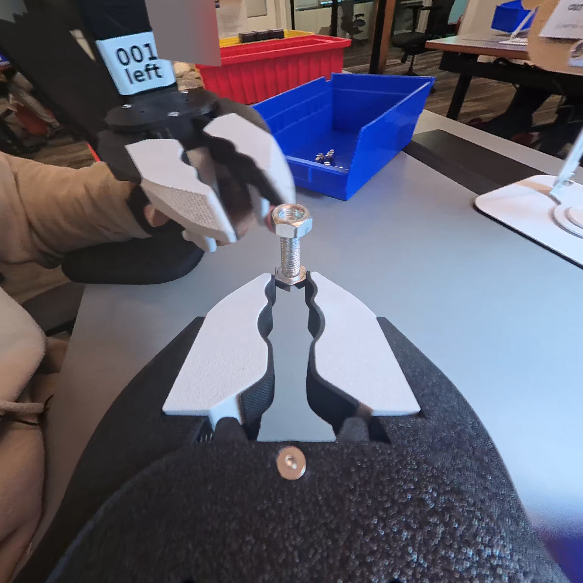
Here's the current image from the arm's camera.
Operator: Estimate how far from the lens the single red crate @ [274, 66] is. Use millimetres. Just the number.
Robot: 653
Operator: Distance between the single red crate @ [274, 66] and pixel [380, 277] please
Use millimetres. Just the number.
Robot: 710
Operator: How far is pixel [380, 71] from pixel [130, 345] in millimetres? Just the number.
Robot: 3989
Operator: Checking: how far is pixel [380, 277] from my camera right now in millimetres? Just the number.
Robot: 279
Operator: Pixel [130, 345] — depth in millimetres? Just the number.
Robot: 246
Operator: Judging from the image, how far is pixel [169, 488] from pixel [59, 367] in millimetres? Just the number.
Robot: 307
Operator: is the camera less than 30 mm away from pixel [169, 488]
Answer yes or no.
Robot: No
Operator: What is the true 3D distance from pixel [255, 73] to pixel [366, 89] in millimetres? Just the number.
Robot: 336
